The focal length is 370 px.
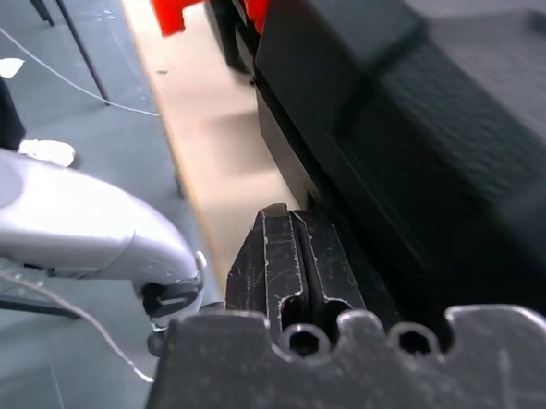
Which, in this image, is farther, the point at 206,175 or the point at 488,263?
the point at 206,175

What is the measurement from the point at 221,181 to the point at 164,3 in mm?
64

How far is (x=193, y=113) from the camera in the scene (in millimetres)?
154

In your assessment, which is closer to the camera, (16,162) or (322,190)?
(322,190)

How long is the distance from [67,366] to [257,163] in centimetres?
90.9

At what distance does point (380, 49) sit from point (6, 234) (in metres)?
0.31

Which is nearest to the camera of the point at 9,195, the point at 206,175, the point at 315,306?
the point at 315,306

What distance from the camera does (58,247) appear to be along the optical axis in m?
0.30

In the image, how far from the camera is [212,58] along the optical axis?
17.3 cm

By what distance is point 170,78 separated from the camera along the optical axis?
0.17m

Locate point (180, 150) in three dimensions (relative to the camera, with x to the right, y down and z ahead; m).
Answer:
(-0.036, -0.021, 0.142)

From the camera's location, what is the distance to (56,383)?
802 millimetres

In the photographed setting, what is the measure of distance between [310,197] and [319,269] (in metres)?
0.04

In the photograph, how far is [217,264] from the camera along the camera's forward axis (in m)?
0.12

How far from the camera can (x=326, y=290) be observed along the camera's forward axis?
62mm

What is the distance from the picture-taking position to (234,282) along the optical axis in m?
0.07

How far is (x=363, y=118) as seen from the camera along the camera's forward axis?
72 mm

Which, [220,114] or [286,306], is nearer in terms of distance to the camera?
[286,306]

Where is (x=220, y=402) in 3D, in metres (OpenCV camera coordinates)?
(-0.006, 0.024, 0.042)

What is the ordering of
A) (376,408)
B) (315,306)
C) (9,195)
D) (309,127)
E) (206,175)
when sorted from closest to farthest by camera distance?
(376,408)
(315,306)
(309,127)
(206,175)
(9,195)

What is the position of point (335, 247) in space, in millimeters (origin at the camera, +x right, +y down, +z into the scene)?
(12, 8, 71)

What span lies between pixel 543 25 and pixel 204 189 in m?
0.10

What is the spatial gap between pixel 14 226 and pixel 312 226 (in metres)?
0.29
